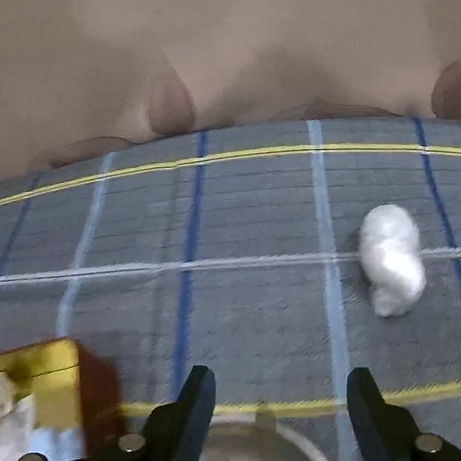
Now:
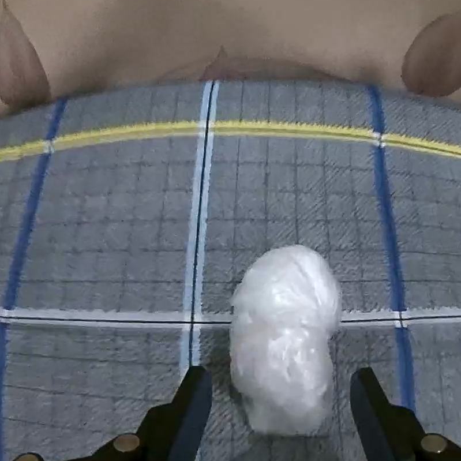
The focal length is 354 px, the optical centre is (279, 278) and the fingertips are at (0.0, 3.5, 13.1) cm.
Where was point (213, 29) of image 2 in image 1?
[311, 85]
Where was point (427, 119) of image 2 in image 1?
[453, 135]
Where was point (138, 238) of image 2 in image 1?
[284, 214]
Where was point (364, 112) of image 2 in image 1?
[412, 134]
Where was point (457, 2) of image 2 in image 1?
[460, 52]
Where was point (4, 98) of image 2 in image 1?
[154, 129]
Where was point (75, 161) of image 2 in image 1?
[226, 170]
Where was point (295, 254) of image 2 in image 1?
[390, 208]
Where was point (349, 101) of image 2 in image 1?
[402, 128]
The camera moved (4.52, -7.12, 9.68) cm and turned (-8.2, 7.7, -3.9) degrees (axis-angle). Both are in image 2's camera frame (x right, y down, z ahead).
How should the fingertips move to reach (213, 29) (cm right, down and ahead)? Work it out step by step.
Same point in image 1: (311, 85)
Lens distortion: too large to triangulate
Estimated depth ≈ 16.6 cm
Right of the camera ≈ -3.8 cm
Down from the camera ≈ -14.5 cm
From the fingertips = (right, down, depth) − fingertips = (-3.8, -14.5, 16.6) − (0.0, 3.5, 13.1) = (-3.8, -18.0, 3.5) cm
Between the fingers? no
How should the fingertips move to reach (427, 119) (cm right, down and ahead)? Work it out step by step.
Same point in image 1: (453, 135)
Lens distortion: too large to triangulate
Estimated depth ≈ 20.7 cm
Right of the camera ≈ 10.0 cm
Down from the camera ≈ -10.8 cm
From the fingertips = (right, down, depth) − fingertips = (10.0, -10.8, 20.7) − (0.0, 3.5, 13.1) = (10.0, -14.3, 7.6) cm
Between the fingers? no
